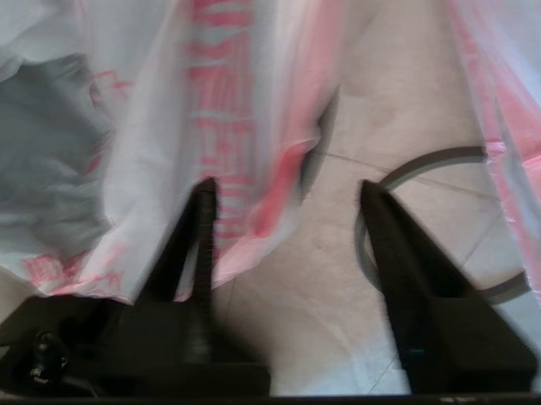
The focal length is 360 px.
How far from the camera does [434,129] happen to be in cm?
41.6

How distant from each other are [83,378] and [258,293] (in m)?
0.29

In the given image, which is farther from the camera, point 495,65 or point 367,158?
point 367,158

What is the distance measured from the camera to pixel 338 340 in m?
0.65

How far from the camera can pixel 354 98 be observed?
40.9cm

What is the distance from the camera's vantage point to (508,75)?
0.870 ft

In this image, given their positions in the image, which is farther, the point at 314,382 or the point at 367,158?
the point at 314,382

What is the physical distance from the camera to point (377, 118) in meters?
0.42

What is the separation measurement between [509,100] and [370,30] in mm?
158

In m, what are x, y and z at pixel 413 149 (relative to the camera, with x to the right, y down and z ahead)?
(0.169, -0.063, 0.433)

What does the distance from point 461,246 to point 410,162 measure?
15.1cm

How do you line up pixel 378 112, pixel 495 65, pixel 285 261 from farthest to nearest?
pixel 285 261
pixel 378 112
pixel 495 65

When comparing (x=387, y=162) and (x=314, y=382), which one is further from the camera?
(x=314, y=382)

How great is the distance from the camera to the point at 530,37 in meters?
0.25

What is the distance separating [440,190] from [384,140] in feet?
0.33

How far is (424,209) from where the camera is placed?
1.564ft

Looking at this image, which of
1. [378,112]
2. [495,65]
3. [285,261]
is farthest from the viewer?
[285,261]

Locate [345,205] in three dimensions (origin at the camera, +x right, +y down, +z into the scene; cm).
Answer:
(10.0, 0.4, 49.2)

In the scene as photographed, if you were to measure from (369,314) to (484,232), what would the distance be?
0.22 metres

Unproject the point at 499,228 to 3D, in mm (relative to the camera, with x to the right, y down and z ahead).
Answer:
(295, 34, 473)

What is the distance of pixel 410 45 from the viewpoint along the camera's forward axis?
0.37 meters

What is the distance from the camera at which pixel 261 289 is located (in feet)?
2.03

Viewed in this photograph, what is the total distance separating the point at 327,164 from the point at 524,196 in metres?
0.21
